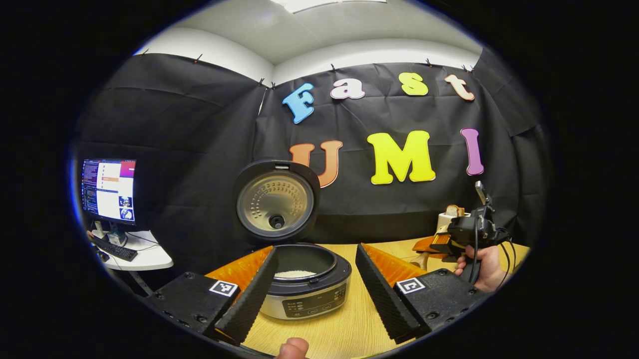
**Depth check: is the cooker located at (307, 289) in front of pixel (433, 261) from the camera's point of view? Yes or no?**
Yes

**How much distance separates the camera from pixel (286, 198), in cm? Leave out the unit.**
37.9

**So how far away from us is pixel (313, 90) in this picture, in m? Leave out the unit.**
0.924

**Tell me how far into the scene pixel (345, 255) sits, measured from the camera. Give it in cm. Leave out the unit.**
59.9

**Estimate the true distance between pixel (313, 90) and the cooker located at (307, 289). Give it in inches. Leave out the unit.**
45.7

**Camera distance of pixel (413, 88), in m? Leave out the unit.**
0.644

